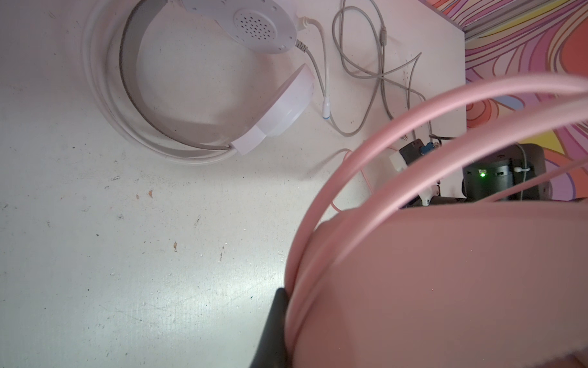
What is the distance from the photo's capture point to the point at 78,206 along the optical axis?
21.1 centimetres

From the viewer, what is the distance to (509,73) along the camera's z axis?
0.617 meters

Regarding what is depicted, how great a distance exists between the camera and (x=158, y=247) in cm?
24.7

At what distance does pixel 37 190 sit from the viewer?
0.196 meters

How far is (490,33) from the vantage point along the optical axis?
650 mm

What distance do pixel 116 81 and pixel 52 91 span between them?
0.052 meters

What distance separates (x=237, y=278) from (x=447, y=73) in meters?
0.701

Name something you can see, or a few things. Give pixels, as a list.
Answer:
- grey inner band [132, 69]

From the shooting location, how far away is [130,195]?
0.233 meters

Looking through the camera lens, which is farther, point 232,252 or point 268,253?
point 268,253

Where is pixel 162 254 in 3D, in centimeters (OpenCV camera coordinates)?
(-15.2, 7.6, 25.0)

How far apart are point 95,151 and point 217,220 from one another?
0.468 feet

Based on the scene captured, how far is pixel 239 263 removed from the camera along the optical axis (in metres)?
0.298

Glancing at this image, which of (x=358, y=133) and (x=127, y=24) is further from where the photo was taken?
(x=358, y=133)

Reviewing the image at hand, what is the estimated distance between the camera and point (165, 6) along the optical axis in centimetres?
24.6

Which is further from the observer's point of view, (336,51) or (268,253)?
(336,51)

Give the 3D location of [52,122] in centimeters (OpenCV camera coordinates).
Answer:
(-22.9, -5.4, 20.0)

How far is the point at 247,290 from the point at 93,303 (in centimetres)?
16.5
